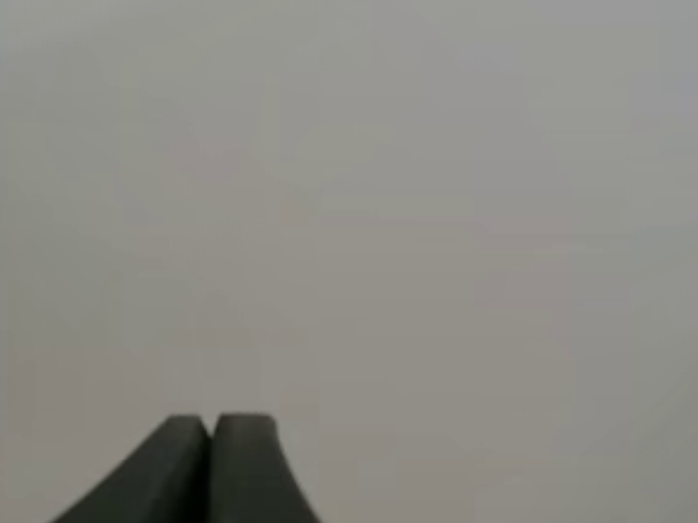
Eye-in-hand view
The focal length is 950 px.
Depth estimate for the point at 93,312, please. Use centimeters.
~34.5 centimeters.
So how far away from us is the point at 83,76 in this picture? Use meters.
~0.314 meters.
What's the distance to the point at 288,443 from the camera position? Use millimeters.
~378 millimeters.
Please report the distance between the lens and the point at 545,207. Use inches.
~14.6 inches.
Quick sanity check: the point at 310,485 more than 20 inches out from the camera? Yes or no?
No.
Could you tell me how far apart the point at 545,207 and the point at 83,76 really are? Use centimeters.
~18.1 centimeters.
